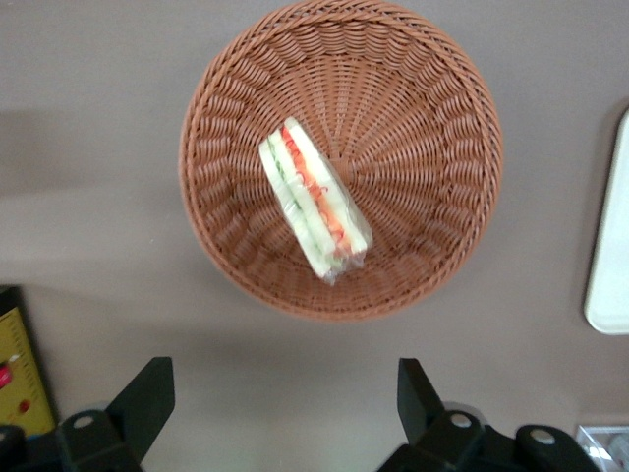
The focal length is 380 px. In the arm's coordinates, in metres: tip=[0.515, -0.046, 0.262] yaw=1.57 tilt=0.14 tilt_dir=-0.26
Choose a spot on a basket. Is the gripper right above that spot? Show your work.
Basket: pixel (387, 95)
Where the gripper would land: (306, 253)
Gap right in the picture ≈ 0.074 m
Gap up in the picture ≈ 0.122 m
Picture right, in the arm's axes = (cos(yaw), sin(yaw)) = (cos(1.57), sin(1.57)) = (0.001, 1.000)
Picture up, in the arm's axes = (-sin(yaw), cos(yaw)) = (-1.000, 0.001)
Move = gap right × picture right + gap up × picture up = 0.074 × (0.001, 1.000) + 0.122 × (-1.000, 0.001) = (-0.122, 0.074) m
New position = tip + move = (0.515, -0.046) + (-0.122, 0.074) = (0.393, 0.028) m
Length of the move = √((-0.122)² + 0.074²) = 0.143 m
Lined up (within 0.02 m)? 0.143 ≥ 0.02, so no
